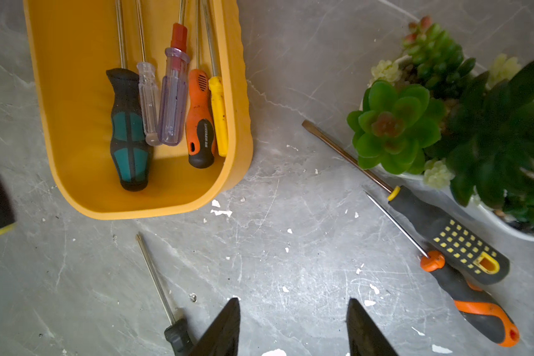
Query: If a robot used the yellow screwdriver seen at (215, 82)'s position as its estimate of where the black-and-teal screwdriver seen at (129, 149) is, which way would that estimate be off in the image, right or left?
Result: Right
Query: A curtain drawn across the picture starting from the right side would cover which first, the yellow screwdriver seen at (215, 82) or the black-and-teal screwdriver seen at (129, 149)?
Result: The yellow screwdriver
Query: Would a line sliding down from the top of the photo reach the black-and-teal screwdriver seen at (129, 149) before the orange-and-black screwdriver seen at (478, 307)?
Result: Yes
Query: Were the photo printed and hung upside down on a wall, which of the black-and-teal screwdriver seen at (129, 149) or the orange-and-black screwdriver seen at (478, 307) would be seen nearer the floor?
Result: The black-and-teal screwdriver
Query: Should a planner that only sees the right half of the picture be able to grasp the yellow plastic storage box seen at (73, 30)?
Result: No
